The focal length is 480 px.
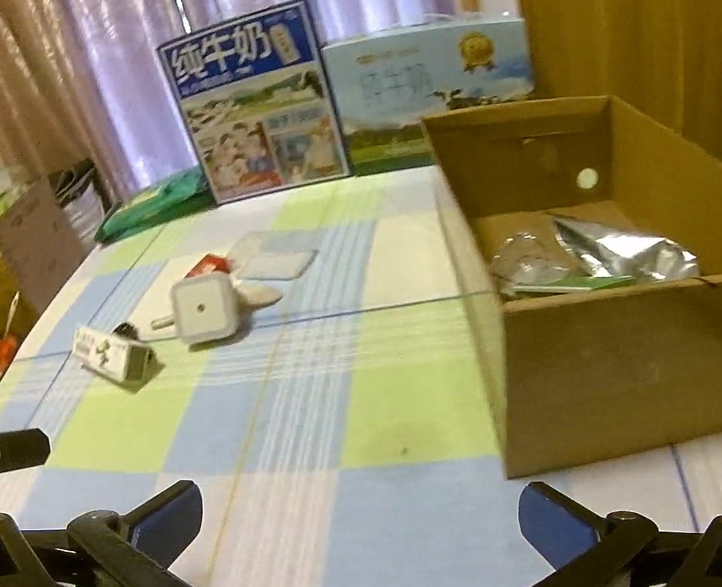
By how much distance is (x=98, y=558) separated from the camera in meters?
0.064

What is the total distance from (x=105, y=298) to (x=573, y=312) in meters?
0.595

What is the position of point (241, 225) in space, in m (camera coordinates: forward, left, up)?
(0.664, 0.165, 0.097)

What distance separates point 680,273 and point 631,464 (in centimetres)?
13.6

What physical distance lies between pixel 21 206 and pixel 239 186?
927 mm

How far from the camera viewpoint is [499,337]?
217 millimetres

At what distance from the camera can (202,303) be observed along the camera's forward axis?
1.499ft

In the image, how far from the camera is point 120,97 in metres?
1.520

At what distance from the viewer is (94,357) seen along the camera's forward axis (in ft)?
1.475

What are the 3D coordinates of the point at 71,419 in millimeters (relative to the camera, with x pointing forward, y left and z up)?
(416, 291, -116)

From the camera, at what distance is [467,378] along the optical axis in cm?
35.4

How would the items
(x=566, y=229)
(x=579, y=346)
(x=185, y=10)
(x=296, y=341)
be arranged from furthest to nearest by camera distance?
(x=185, y=10)
(x=296, y=341)
(x=566, y=229)
(x=579, y=346)

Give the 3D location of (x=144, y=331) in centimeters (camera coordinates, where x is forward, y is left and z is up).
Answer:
(51.1, 24.3, -3.6)

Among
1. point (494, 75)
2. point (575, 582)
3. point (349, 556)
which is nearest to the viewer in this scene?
point (575, 582)

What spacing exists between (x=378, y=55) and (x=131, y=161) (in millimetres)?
1390

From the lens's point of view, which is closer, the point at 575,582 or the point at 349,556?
the point at 575,582

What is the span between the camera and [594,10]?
0.636m

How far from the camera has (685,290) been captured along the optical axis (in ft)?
0.626

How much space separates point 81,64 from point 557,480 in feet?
6.122

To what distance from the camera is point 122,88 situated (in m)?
1.505

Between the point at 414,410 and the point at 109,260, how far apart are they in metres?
0.578

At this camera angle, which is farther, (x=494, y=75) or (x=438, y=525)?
(x=494, y=75)

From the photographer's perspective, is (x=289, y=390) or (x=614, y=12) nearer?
(x=289, y=390)
